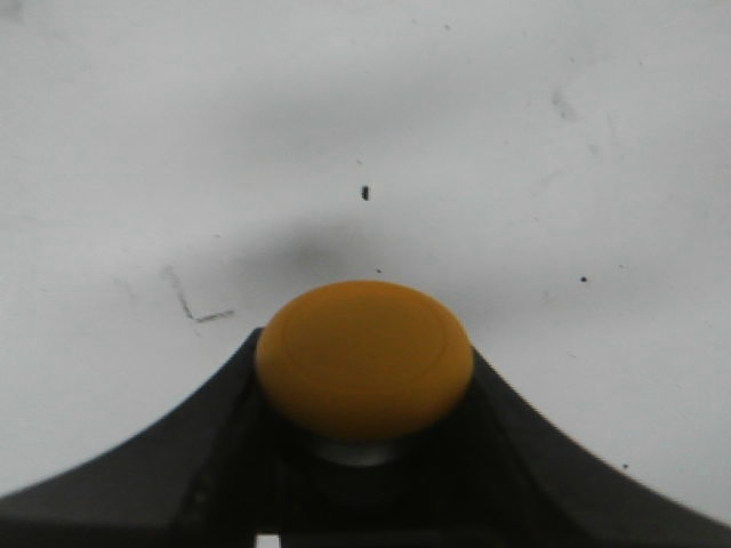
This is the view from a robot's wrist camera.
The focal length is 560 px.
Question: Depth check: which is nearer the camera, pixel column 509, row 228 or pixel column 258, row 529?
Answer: pixel column 258, row 529

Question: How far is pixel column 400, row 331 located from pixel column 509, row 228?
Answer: 16.5 cm

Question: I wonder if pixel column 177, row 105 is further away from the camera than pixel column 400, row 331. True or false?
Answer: true

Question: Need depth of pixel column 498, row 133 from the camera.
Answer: 24.6 cm

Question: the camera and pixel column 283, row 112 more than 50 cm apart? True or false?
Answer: false

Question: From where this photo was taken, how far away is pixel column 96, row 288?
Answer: 24.5 cm

